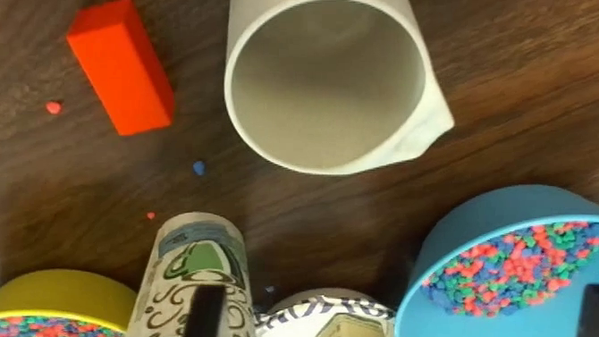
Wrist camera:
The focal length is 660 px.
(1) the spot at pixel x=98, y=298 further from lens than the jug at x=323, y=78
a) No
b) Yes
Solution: b)
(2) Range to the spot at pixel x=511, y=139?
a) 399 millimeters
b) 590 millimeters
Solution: a)
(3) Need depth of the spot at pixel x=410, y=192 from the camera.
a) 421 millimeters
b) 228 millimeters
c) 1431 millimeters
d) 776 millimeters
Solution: a)
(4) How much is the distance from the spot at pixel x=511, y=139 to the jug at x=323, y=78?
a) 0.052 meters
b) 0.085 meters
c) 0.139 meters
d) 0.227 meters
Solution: c)
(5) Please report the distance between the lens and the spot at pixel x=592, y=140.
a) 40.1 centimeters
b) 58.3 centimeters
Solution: a)
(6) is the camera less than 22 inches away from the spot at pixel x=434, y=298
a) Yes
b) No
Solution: a)
